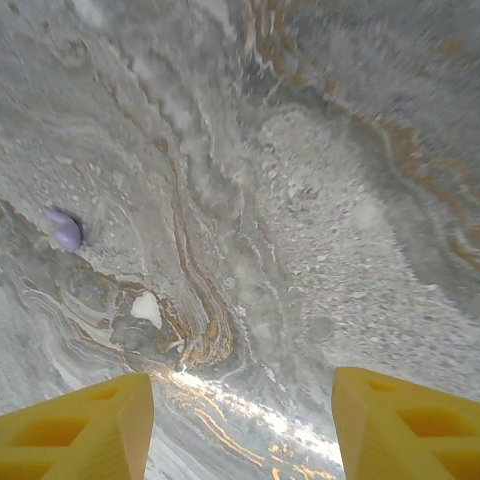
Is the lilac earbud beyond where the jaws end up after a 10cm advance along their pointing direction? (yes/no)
yes
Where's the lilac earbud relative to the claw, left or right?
From what I can see, left.
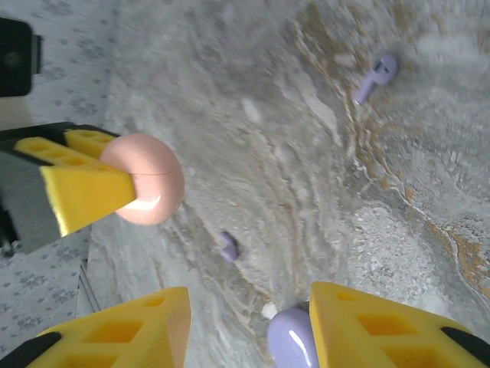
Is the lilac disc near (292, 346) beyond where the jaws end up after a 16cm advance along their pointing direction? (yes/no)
no
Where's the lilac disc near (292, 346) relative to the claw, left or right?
From what I can see, right.
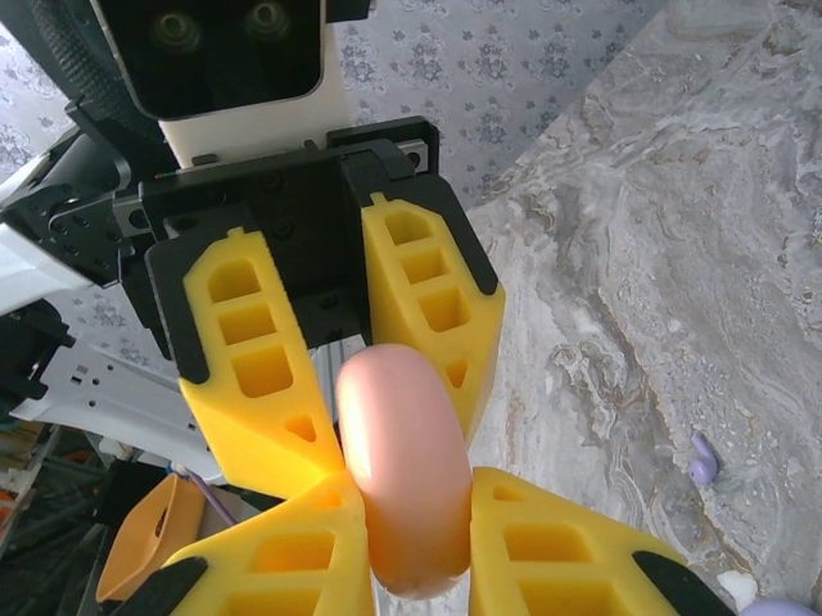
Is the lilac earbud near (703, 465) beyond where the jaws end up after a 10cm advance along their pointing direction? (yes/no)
yes
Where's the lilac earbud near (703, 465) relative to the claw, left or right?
From what I can see, right.
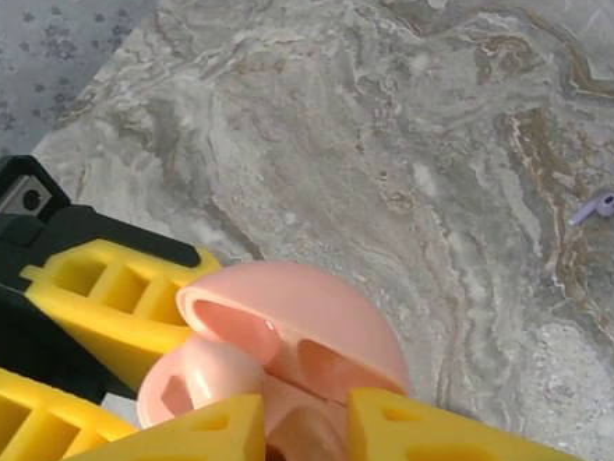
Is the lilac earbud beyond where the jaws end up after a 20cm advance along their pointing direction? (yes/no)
yes
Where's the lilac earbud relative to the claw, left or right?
From what I can see, right.
